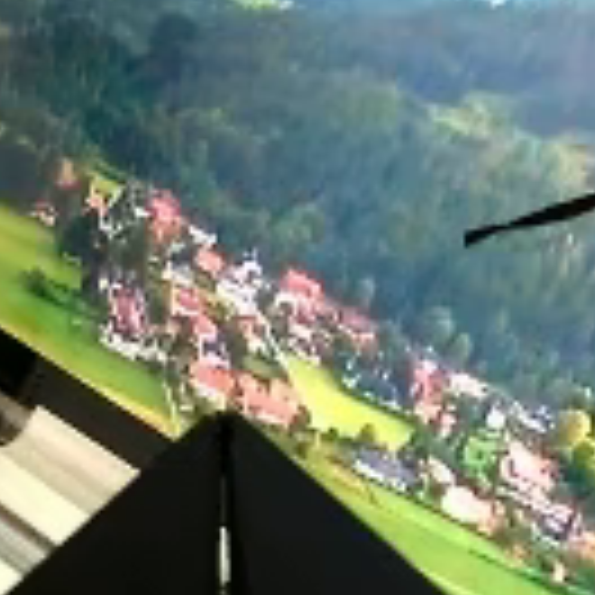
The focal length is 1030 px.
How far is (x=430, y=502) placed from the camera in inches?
20.51

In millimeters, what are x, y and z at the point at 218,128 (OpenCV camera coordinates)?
(-43, -93, 569)

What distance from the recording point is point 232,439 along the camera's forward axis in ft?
0.50

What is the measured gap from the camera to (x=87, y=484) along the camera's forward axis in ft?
1.94

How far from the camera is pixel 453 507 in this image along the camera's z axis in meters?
0.52

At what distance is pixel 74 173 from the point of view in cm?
59.1

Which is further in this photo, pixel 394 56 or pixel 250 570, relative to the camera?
pixel 394 56

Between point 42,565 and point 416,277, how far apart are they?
0.43 m

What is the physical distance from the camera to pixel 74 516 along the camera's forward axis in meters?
0.59

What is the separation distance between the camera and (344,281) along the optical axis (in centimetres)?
54.0

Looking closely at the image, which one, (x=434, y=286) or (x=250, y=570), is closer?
(x=250, y=570)

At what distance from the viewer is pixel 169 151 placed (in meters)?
0.58

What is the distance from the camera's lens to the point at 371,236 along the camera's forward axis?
53.8cm

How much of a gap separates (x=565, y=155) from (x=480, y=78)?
5.8 cm

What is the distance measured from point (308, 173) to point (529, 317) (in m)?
0.14

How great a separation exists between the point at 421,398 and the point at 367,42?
0.19 meters

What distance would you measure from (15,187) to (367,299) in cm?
22.4

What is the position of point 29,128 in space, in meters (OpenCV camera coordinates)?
(-0.159, -0.101, 0.602)

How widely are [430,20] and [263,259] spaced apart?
5.90 inches

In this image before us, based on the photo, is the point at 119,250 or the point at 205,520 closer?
the point at 205,520

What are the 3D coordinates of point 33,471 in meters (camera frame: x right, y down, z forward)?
(-0.156, 0.103, 0.600)
